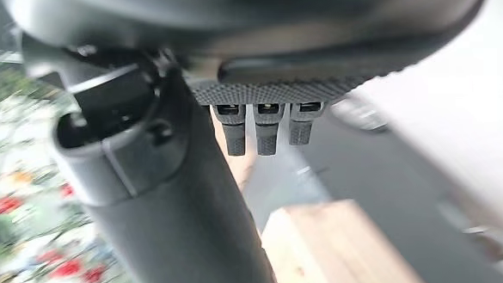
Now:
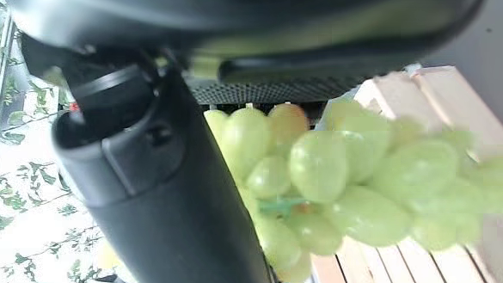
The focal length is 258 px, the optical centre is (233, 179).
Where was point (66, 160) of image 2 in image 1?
on the gripper
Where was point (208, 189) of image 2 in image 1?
on the gripper
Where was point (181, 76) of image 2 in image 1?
on the gripper
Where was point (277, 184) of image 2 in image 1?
out of view
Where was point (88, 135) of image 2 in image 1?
on the gripper
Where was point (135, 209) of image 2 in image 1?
on the gripper
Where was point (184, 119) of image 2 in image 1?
on the gripper
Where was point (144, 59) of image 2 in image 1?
on the gripper
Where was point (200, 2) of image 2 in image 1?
on the gripper
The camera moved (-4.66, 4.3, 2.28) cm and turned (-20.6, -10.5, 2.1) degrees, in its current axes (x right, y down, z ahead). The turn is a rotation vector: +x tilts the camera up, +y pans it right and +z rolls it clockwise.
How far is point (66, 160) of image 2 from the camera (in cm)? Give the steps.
Same point in image 1: it moves with the camera, so can't triangulate
Depth by eye ~ 5.0 cm
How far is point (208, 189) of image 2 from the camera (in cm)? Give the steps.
Same point in image 1: it moves with the camera, so can't triangulate
Depth by eye ~ 5.9 cm
